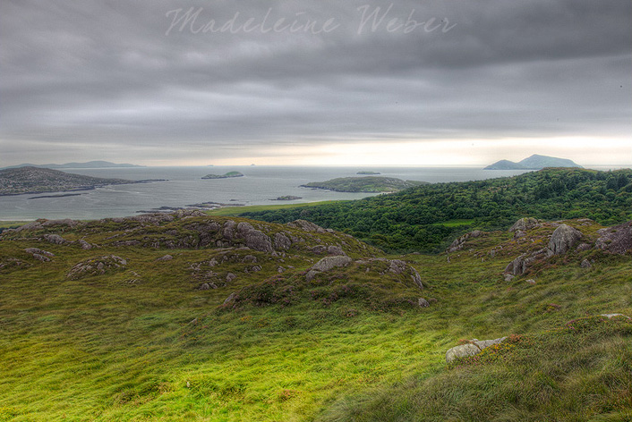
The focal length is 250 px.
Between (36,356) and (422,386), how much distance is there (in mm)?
35420

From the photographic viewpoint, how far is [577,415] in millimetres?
7215

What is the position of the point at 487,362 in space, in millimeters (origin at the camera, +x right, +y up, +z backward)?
(8019, -7098, -11734)

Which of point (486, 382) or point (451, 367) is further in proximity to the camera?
point (451, 367)

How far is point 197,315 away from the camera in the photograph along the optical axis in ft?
114

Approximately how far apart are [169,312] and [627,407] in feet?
142

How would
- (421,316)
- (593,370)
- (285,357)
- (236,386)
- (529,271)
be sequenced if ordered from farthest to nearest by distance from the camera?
(529,271)
(421,316)
(285,357)
(236,386)
(593,370)

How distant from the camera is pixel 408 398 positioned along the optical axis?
33.9 ft

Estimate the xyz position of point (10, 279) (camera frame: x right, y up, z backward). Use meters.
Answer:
(-60.32, -13.51, -49.50)

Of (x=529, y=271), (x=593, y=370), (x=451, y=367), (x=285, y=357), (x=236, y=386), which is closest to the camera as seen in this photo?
(x=593, y=370)

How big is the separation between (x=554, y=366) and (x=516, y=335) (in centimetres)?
437

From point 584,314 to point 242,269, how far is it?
174 ft

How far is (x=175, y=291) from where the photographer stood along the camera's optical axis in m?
45.7

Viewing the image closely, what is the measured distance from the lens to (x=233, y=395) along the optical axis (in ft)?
49.6

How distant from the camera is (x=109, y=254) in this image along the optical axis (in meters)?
65.4

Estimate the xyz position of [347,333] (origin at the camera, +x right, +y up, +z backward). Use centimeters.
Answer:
(297, -1150, -2344)

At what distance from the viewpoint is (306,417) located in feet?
38.0

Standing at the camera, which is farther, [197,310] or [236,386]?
[197,310]

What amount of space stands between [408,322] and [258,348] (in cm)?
1467

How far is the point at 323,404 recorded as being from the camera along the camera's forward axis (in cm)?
1244

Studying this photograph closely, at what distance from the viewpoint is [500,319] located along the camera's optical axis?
21672 mm

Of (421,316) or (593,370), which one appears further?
(421,316)

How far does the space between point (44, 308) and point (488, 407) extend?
5629cm
